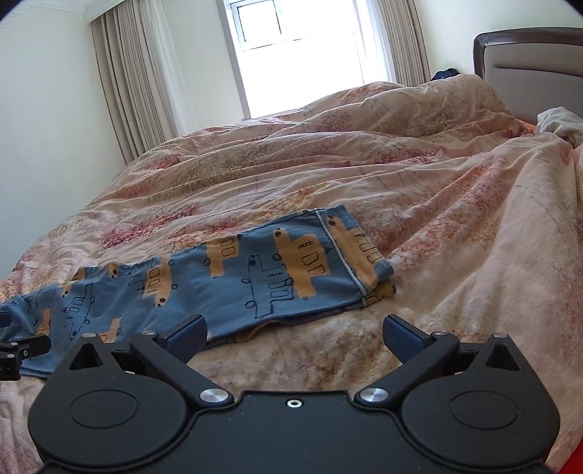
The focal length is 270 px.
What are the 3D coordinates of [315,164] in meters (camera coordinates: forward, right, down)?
(0.519, 0.041, -0.169)

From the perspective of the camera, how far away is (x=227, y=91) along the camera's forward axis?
2.175 metres

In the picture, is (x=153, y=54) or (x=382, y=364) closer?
(x=382, y=364)

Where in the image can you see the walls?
(44, 120)

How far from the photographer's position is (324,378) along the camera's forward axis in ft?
0.542

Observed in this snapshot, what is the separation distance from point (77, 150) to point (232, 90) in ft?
4.904

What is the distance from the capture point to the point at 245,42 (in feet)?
7.959

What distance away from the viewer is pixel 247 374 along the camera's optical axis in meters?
0.173

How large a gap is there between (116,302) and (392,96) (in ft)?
2.527

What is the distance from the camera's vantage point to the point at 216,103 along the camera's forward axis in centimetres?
222.4

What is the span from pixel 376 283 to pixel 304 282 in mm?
65

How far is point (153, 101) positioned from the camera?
1.993m

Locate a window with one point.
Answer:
(297, 55)

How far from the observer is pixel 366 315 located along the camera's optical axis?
0.199 m

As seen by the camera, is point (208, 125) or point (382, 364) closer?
point (382, 364)

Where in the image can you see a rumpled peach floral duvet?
(364,164)

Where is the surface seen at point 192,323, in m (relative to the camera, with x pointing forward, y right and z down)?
(0.109, -0.044, 0.031)

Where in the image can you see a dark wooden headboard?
(528,51)

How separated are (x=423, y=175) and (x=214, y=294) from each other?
0.306 meters

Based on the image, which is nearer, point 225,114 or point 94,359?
point 94,359

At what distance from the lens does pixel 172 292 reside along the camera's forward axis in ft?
0.895
